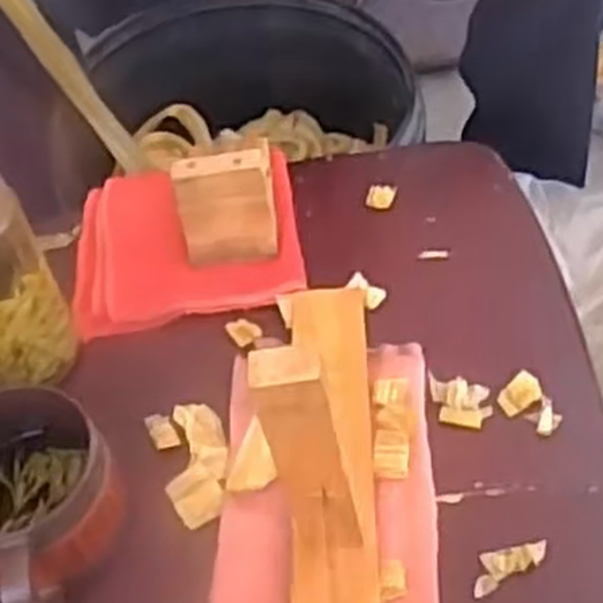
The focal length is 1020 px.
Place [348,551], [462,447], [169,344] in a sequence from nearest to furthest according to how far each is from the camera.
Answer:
[348,551] → [462,447] → [169,344]

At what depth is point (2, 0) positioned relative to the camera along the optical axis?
0.85 m

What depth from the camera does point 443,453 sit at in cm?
59.1

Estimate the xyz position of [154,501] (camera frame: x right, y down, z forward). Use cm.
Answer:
(-8.5, 11.5, 58.7)

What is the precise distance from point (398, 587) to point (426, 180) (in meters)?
0.32

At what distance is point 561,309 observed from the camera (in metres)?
0.65

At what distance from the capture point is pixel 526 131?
1031 millimetres

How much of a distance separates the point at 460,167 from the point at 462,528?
294mm

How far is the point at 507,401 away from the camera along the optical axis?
23.91 inches

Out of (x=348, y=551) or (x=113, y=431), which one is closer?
(x=348, y=551)

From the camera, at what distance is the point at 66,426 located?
1.876ft

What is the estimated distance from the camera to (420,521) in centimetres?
55.7

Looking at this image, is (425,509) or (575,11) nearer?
(425,509)

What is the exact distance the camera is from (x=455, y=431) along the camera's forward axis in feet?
1.97

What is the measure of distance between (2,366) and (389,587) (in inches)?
10.72

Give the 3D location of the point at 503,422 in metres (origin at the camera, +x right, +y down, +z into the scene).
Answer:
(0.119, 0.071, 0.600)

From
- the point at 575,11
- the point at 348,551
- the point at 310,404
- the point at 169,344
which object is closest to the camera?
the point at 310,404

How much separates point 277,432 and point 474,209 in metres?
0.33

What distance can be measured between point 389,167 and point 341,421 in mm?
238

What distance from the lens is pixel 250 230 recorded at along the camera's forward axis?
2.231 ft

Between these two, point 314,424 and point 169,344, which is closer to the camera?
point 314,424

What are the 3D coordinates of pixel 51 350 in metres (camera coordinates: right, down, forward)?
(-0.156, 0.030, 0.639)

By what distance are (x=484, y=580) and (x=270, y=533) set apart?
118 mm
